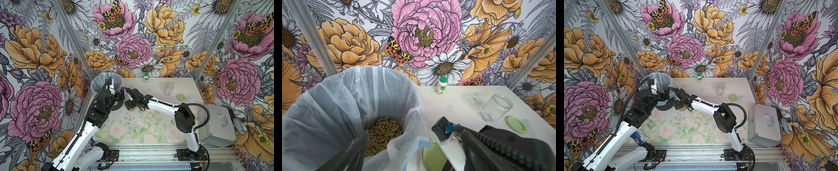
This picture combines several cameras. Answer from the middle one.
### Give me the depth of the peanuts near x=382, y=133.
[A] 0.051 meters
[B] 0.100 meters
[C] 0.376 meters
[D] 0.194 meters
[C]

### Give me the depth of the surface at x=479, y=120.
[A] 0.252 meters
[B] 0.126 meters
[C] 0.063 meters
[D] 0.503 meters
[D]

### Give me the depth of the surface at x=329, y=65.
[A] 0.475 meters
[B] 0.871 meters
[A]

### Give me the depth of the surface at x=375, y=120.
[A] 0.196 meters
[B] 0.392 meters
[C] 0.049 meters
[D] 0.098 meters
[B]

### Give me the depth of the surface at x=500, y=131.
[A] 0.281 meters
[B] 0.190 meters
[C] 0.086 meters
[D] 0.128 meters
[D]

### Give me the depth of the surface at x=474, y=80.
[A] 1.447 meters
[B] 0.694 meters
[B]

